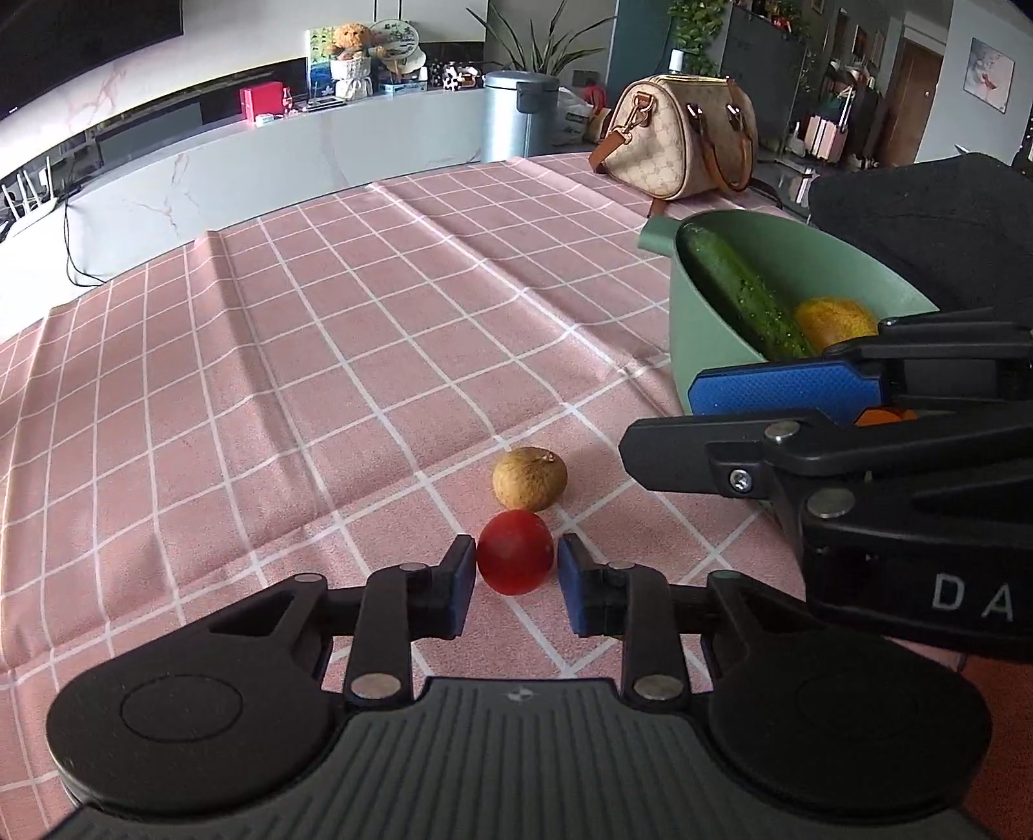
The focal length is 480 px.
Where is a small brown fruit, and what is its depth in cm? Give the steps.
Location: (530, 479)
Edges: (492, 479), (567, 479)
Size in the image = 567 - 492 = 75 px
Actual size ~ 2.8 cm
Depth = focal length * actual size / size in the image = 480 * 2.8 / 75 = 17.9 cm
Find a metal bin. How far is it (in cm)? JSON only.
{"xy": [520, 114], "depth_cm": 126.5}
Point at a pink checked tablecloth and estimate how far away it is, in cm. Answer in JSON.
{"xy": [291, 362], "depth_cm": 23.5}
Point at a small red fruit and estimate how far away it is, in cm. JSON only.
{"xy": [515, 551], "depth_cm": 15.0}
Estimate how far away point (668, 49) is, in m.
1.943
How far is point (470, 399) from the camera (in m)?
0.224
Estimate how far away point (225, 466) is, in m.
0.186
